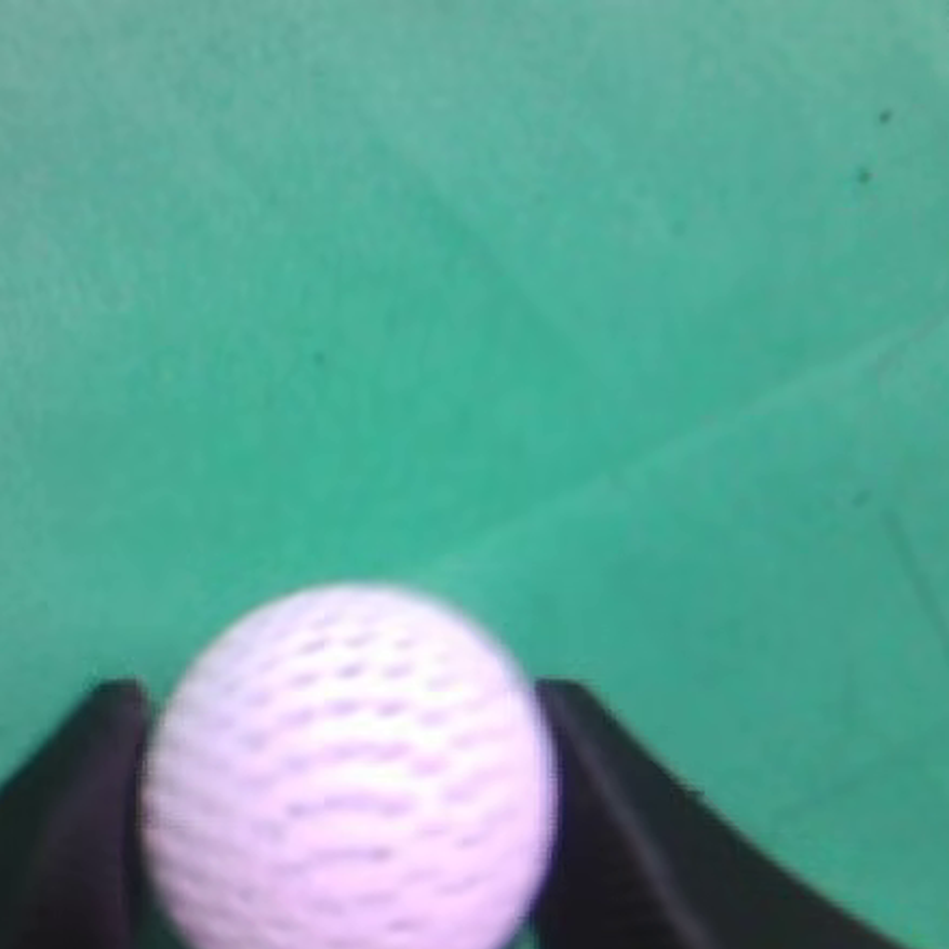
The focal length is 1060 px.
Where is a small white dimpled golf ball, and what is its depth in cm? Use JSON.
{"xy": [351, 794], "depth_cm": 9.2}
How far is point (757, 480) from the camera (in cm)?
12.8
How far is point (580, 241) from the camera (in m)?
0.123
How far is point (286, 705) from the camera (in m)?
0.096
